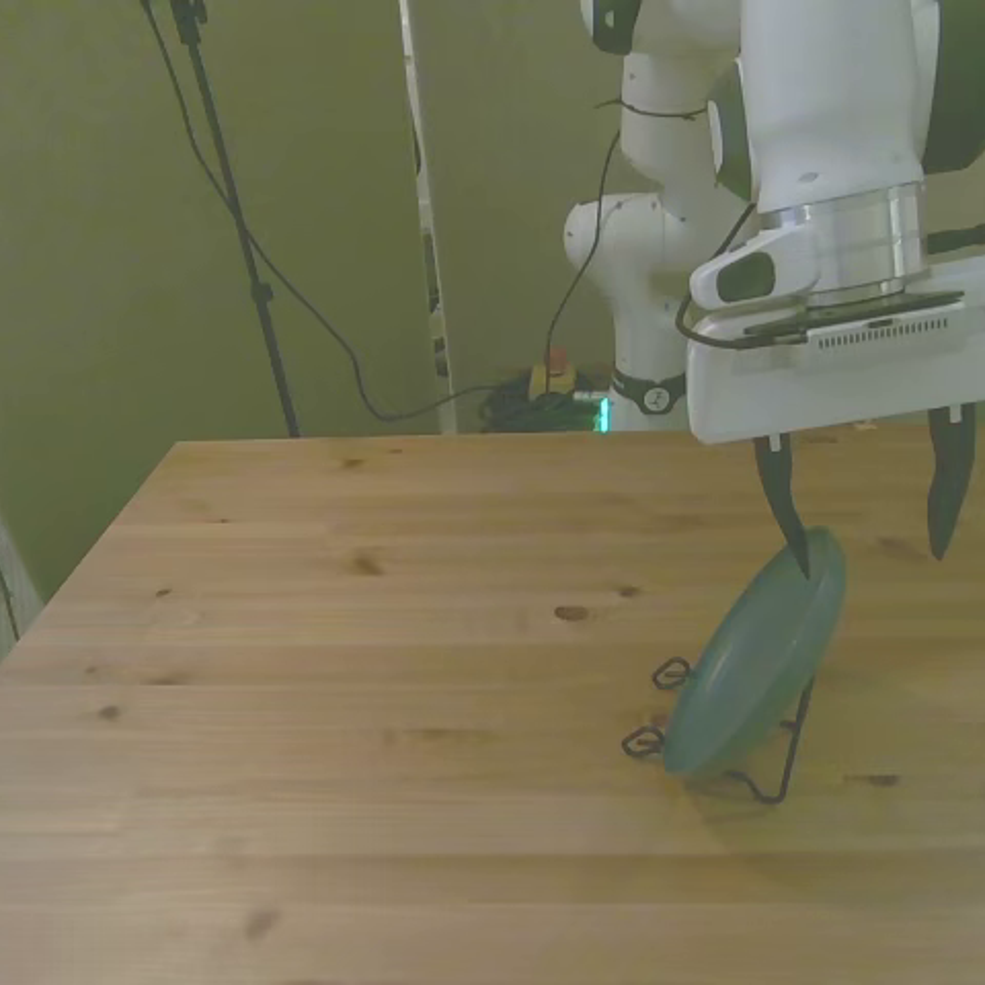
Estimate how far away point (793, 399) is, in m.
0.46
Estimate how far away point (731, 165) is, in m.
0.47
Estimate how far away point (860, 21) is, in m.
0.38
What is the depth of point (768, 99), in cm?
40.4
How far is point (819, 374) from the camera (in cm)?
45.3
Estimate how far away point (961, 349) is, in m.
0.44
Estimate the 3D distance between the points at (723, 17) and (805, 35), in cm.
28.0
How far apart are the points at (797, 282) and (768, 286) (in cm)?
1.5
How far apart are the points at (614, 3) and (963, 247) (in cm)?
48.9
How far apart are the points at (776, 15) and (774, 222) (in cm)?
9.7
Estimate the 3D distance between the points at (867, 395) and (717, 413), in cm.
8.4
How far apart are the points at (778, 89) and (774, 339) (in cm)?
12.8
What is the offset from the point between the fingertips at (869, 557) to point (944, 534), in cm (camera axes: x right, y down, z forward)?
3.6, -1.5, -2.2
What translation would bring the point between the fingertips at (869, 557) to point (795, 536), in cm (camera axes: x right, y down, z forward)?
-4.9, -1.3, -0.9
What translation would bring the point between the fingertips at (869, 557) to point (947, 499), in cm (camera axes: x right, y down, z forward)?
3.4, -3.7, -2.9
